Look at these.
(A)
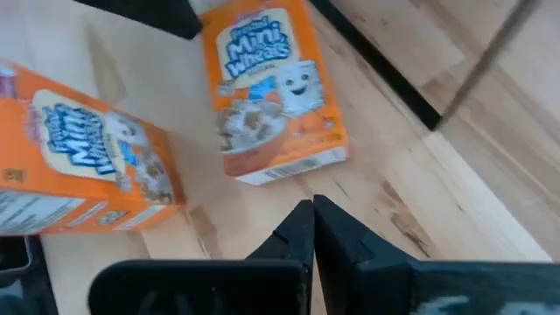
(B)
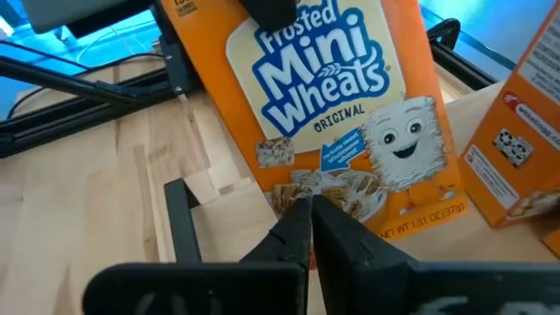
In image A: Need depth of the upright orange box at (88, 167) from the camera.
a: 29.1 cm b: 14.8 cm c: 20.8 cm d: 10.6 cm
b
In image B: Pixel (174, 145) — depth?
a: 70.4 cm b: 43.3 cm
b
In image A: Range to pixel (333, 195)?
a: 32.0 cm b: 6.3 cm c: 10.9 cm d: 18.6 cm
d
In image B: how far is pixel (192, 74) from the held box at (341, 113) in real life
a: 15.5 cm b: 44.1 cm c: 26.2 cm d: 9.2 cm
b
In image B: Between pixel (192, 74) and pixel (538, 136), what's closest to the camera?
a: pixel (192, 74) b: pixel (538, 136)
b
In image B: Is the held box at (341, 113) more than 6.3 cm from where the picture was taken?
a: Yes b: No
a
